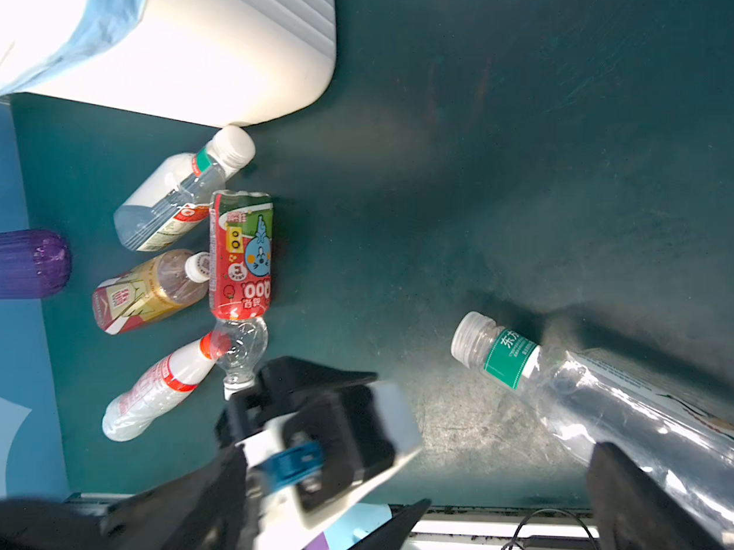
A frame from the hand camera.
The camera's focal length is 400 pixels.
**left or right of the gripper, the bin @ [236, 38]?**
left

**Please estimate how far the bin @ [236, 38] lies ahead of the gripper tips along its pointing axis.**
26.4 cm

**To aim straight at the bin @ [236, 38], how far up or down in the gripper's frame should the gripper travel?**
up 8.2 cm

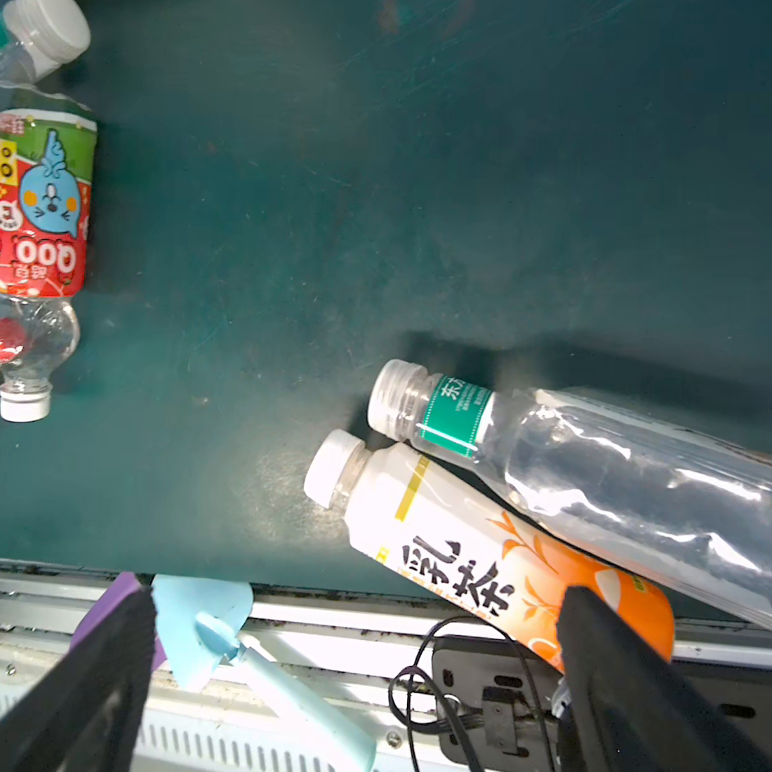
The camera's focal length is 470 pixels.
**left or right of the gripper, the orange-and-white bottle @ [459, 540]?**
right

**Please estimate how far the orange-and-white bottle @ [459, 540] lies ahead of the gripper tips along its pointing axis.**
10.5 cm

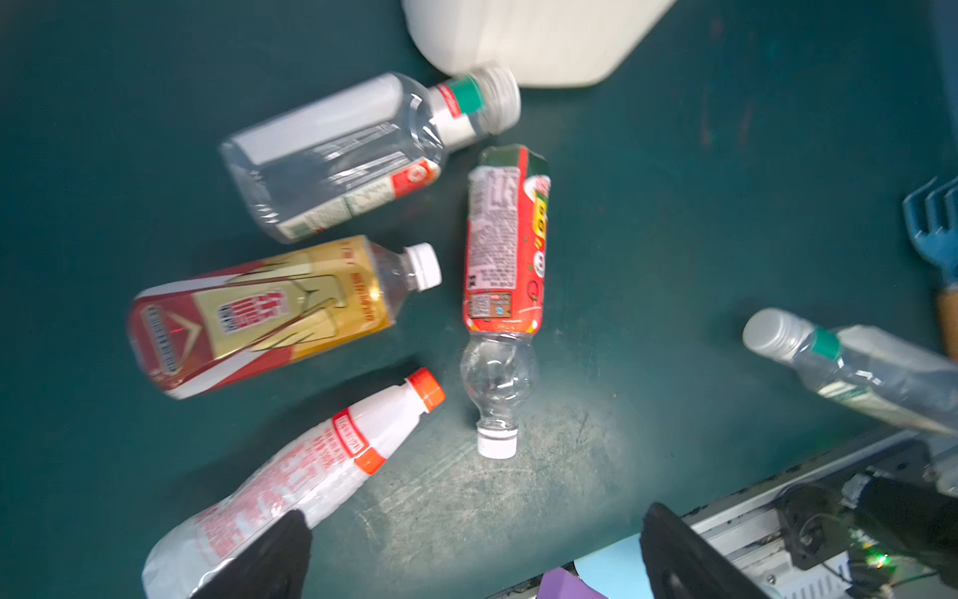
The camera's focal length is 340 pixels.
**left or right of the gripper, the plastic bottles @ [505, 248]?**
right

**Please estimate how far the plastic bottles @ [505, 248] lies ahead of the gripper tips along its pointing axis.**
16.4 cm

